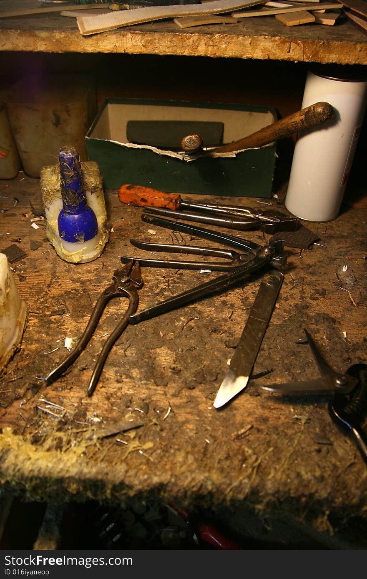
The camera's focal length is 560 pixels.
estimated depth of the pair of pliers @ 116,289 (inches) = 28.5
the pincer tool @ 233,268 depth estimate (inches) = 29.1
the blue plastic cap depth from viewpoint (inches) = 29.3
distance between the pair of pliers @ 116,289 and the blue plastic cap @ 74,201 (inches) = 5.2
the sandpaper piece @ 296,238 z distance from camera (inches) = 32.0
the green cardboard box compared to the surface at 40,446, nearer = surface at 40,446
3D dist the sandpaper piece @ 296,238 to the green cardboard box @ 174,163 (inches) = 8.8
